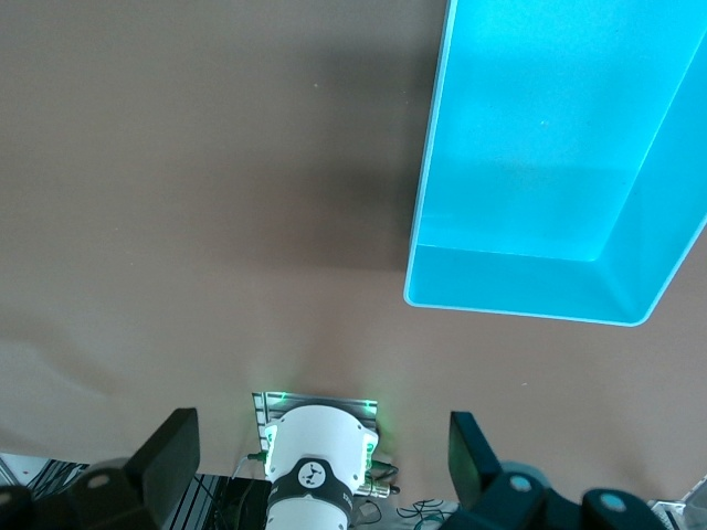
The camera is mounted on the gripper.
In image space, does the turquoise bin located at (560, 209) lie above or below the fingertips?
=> Above
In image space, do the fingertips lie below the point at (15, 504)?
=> No
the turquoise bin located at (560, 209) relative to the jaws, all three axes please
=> Right: 9.2 inches / up: 3.4 inches / forward: 12.0 inches
